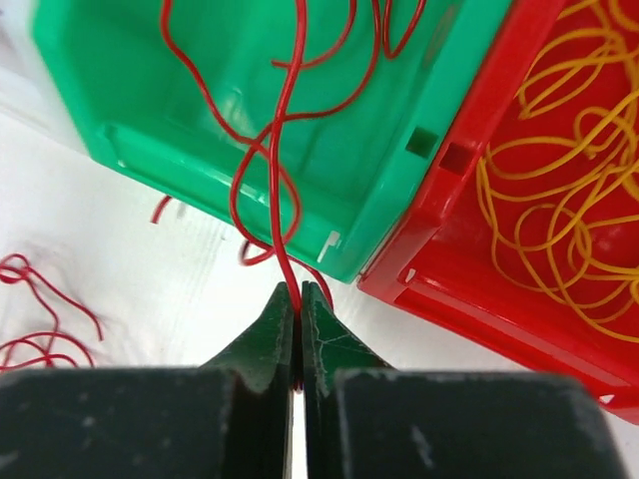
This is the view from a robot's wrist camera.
how far away is pixel (350, 350) from the camera in this shot
8.7 centimetres
Need depth of pixel (428, 26) from the camera.
17.6 centimetres
Which is closer: pixel (457, 85), pixel (280, 278)?
Pixel (457, 85)
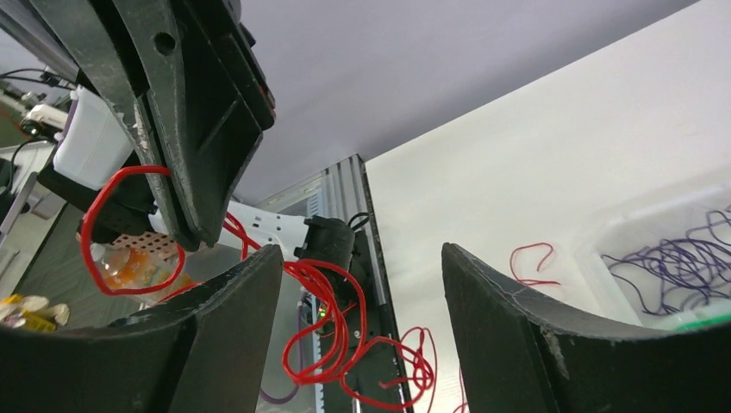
how far away is pixel (548, 267) from the camera in this shot
47.6 centimetres
Need depth of pixel (482, 24) from the camera.
64.0 centimetres
Which is closer: pixel (466, 332), pixel (538, 257)?
Pixel (466, 332)
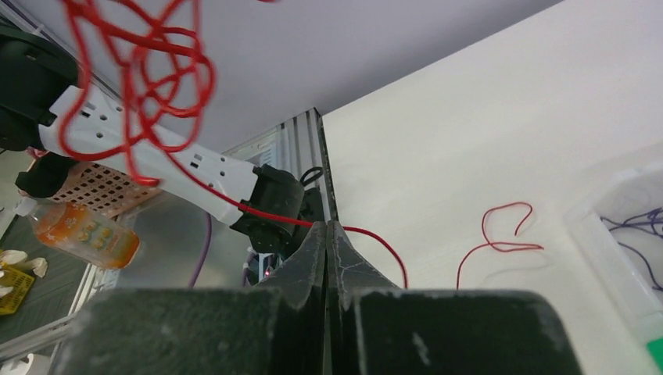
how far away is pixel (589, 289) from the camera in this shot
31.4 centimetres
Need depth of pixel (111, 67) from the camera.
57.7 centimetres
Which is closer: pixel (92, 96), pixel (180, 258)?
Pixel (92, 96)
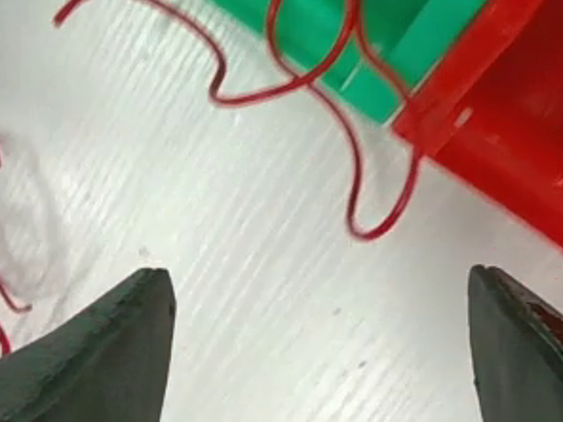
how far away is pixel (480, 358) from the camera in this shot
13.9 centimetres
Need depth of pixel (59, 76) from the camera.
28.2 centimetres
Which is closer: pixel (153, 132), pixel (440, 71)?
Pixel (440, 71)
